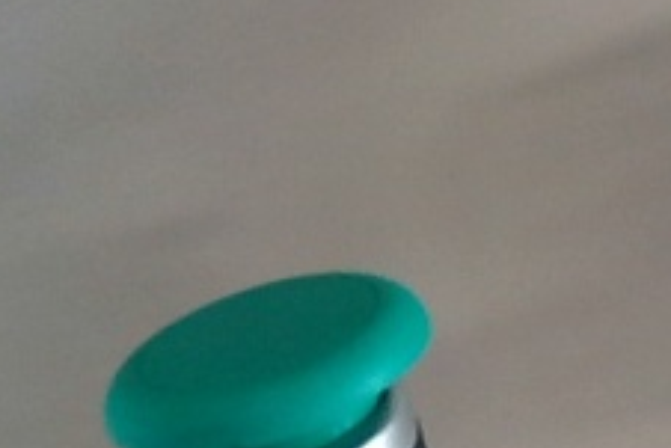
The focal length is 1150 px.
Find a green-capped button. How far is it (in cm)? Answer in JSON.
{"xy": [247, 387], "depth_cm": 12.6}
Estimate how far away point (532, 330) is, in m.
0.221
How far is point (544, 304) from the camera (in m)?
0.219
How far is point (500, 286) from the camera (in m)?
0.218
